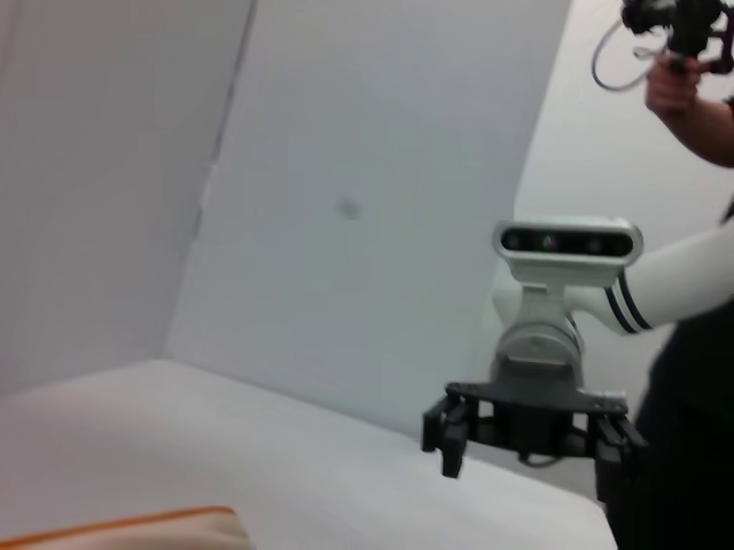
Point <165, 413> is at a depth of 0.738 m.
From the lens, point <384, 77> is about 0.916 m away.
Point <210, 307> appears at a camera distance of 0.953 m.
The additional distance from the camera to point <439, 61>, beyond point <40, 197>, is 0.259 m.
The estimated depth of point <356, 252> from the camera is 0.916 m.
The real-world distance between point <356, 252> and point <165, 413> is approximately 0.320 m.
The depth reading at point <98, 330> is 0.792 m.
